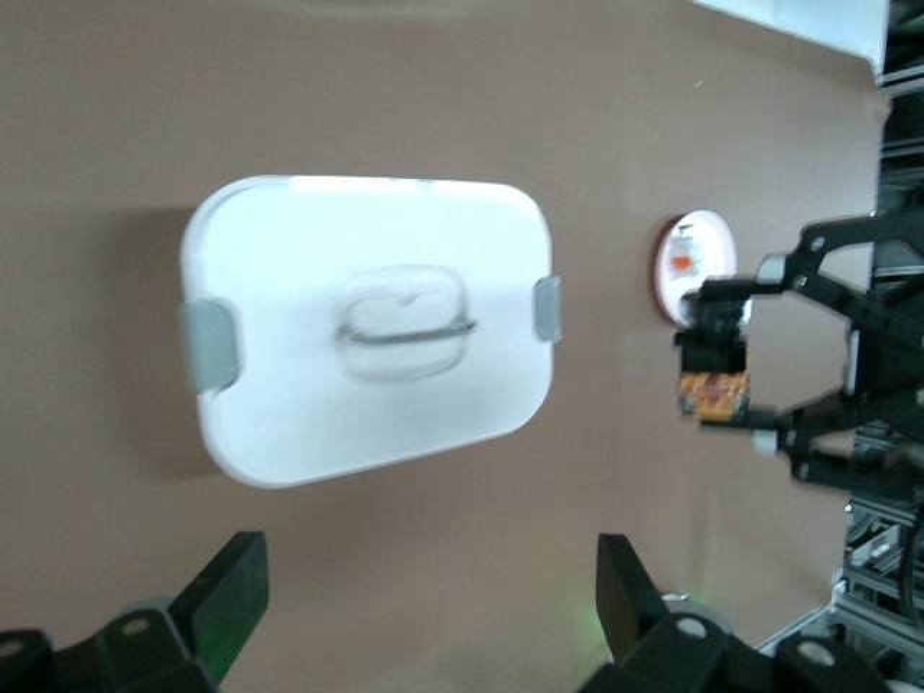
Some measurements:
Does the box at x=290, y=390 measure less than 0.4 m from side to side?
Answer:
Yes
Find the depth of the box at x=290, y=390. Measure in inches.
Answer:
I'd estimate 17.0 in.
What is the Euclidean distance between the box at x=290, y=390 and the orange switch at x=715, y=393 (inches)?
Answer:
About 11.9 in, straight-line.
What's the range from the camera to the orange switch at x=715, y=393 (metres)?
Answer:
About 0.274 m from the camera.
